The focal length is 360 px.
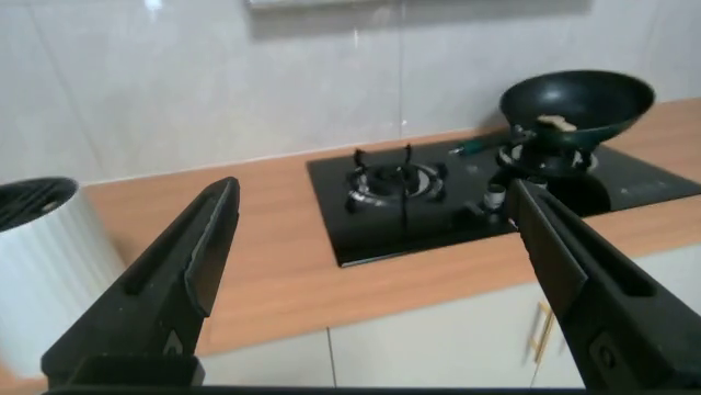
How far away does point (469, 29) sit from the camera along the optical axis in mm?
914

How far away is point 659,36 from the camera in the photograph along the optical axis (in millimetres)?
1055

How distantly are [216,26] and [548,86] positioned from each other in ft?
2.700

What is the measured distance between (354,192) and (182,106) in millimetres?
477

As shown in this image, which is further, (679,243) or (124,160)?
(124,160)

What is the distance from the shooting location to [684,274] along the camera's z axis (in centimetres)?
60.8

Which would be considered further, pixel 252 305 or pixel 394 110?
pixel 394 110

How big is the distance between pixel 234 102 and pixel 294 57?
0.600ft

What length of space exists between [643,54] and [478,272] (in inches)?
41.46

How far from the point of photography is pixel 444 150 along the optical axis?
91.3cm

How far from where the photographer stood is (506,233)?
0.612m

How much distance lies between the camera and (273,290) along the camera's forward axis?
1.712ft

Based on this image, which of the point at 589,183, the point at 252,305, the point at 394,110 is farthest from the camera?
the point at 394,110

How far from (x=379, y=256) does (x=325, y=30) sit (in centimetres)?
56.8

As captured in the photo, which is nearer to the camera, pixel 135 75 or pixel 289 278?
pixel 289 278

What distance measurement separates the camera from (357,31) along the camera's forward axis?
854mm

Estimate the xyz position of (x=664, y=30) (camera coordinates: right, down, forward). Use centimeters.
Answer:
(94.4, -50.2, 104.8)

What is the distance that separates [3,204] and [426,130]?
90.9 cm

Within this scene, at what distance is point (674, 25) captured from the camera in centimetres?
104.9

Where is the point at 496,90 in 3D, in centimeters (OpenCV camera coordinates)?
(42.8, -31.1, 102.2)

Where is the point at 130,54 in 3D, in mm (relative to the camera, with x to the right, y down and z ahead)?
(-484, -318, 778)

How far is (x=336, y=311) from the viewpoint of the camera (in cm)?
48.0

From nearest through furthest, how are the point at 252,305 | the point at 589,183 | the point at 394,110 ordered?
the point at 252,305
the point at 589,183
the point at 394,110
